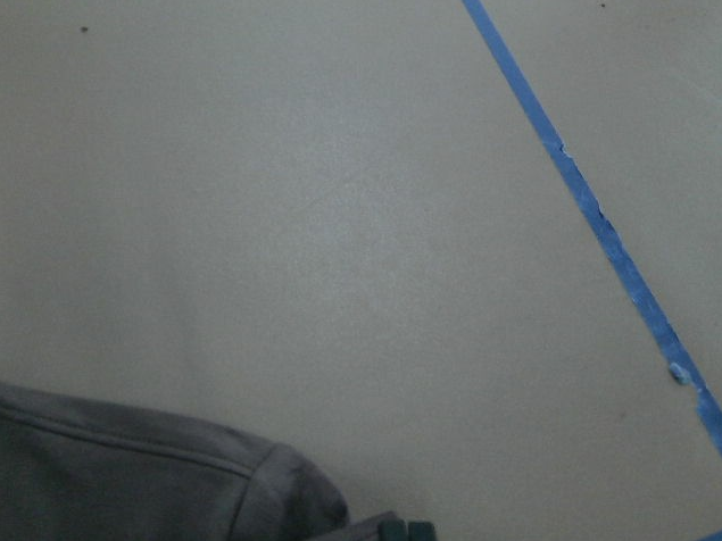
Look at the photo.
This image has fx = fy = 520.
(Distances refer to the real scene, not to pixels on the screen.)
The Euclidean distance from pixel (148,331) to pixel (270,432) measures 0.066m.
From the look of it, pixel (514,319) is 0.225m from the camera.
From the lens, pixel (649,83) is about 0.288m away.
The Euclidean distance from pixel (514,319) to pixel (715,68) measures 0.204m.
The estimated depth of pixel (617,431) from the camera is 0.206m.
